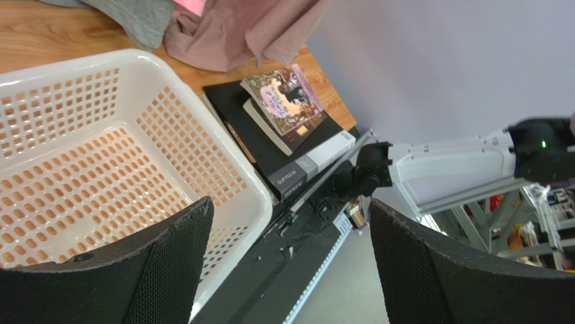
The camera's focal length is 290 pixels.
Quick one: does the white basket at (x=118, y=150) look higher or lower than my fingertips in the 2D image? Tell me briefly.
In the 2D image, the white basket at (x=118, y=150) appears higher than the fingertips.
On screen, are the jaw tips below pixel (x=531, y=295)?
No.
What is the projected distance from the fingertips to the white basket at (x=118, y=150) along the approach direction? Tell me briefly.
Around 18cm forward.
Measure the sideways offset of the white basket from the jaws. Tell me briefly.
23cm to the left or so.
